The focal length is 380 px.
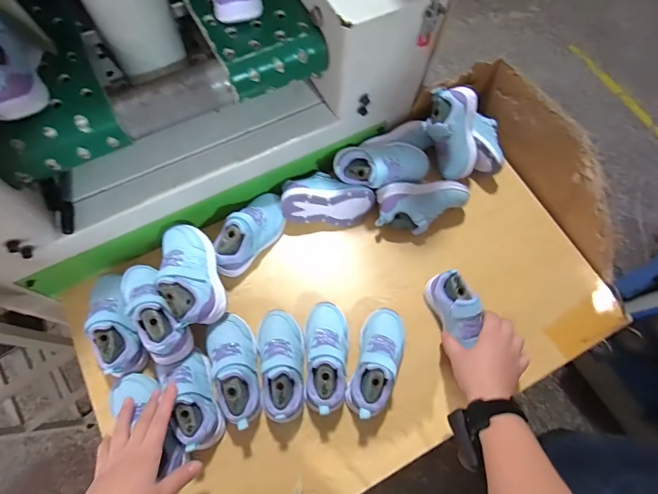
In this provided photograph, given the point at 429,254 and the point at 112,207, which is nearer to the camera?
the point at 112,207

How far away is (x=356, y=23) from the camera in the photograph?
1.470 ft

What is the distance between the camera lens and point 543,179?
705mm

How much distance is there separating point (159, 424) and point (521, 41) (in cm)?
222.6

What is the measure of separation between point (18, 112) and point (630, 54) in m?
2.54

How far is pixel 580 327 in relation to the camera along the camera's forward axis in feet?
2.12

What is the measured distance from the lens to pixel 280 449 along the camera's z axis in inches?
21.56

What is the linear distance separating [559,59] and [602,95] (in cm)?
27.1

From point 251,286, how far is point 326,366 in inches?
7.66

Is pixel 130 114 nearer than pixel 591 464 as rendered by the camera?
Yes

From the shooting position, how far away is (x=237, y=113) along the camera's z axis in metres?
0.62

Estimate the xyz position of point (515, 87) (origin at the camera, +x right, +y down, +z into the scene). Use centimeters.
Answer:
(32.7, -27.9, 67.0)

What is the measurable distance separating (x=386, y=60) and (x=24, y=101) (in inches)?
17.30

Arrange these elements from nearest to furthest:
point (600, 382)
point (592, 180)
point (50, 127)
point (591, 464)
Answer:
point (50, 127), point (592, 180), point (591, 464), point (600, 382)

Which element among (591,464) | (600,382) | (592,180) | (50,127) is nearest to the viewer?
(50,127)

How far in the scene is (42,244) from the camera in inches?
19.77

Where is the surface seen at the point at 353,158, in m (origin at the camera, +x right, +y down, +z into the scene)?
(0.040, -0.143, 0.617)

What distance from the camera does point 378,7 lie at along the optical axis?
1.492 ft

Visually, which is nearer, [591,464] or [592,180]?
[592,180]

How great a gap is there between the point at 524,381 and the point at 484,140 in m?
0.40

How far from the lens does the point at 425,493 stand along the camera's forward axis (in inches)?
44.99

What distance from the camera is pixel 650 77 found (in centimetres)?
184.9

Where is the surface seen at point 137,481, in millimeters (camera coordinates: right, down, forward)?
(-203, 248, 405)
